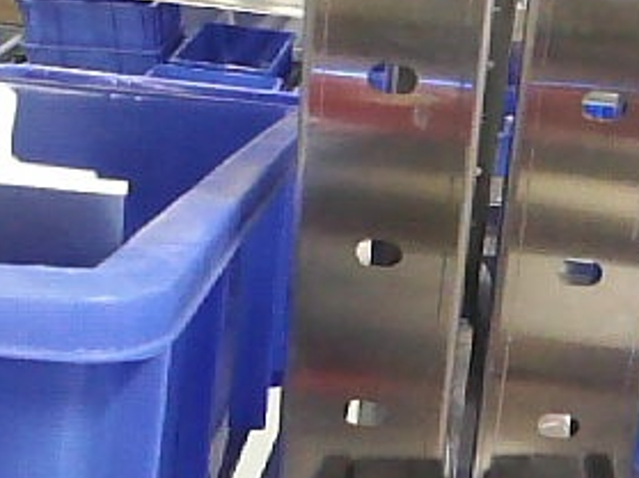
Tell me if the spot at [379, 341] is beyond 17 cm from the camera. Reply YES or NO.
YES.
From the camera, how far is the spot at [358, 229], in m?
About 0.310 m from the camera.
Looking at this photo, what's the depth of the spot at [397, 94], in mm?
Estimated at 297 mm.
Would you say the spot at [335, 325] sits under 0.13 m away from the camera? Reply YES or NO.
NO.
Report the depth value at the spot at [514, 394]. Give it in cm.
About 33.0 cm.
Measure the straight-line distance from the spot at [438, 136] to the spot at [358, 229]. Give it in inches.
They're about 1.3 in apart.
